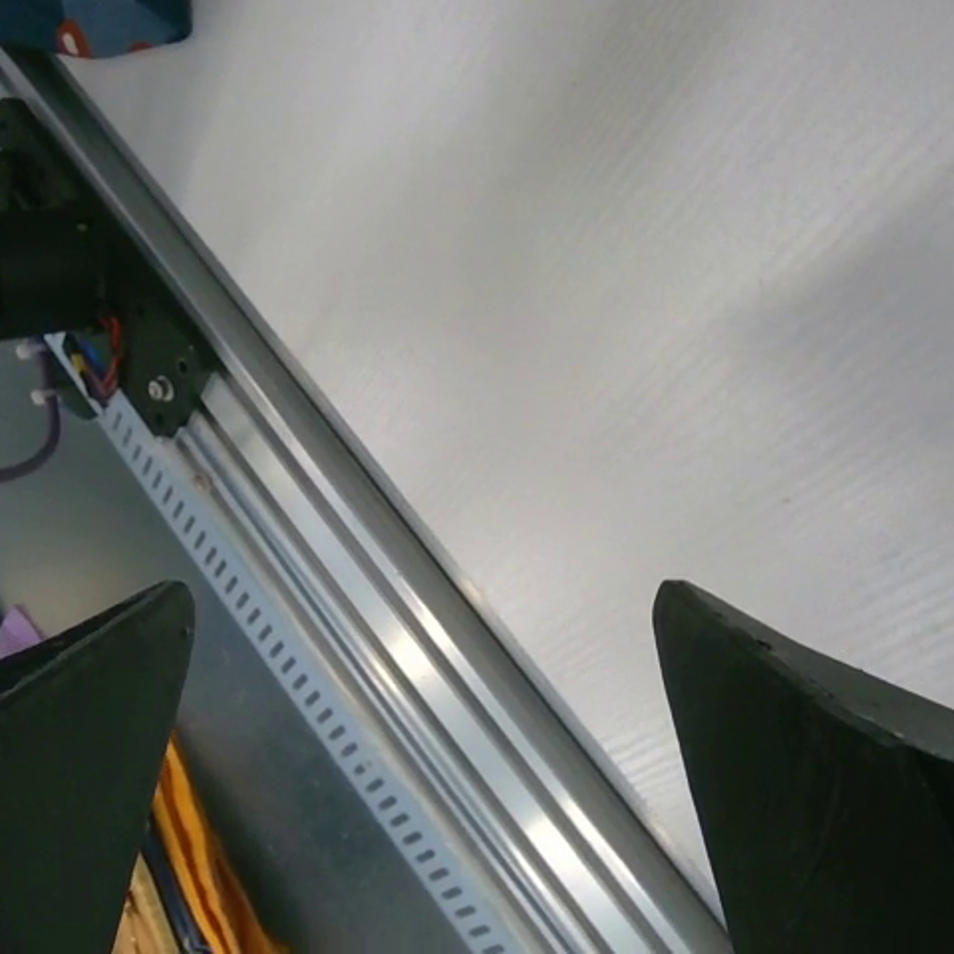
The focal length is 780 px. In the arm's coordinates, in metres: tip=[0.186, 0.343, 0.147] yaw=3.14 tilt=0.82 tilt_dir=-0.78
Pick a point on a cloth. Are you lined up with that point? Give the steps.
Cloth: pixel (76, 28)
Going straight down, the gripper lands at: (675, 441)
Error right in the picture ≈ -0.300 m
Error up in the picture ≈ 0.151 m
Picture right, in the arm's axes = (cos(yaw), sin(yaw)) = (cos(3.14), sin(3.14)) = (-1.000, 0.002)
Picture up, in the arm's axes = (-sin(yaw), cos(yaw)) = (-0.002, -1.000)
Move = error right × picture right + error up × picture up = -0.300 × (-1.000, 0.002) + 0.151 × (-0.002, -1.000) = (0.300, -0.152) m
Goal = tip + move = (0.186, 0.343) + (0.300, -0.152) = (0.486, 0.191) m
Distance to move = √(0.300² + (-0.152)²) = 0.336 m
Lined up (within 0.02 m)? 0.336 ≥ 0.02, so no
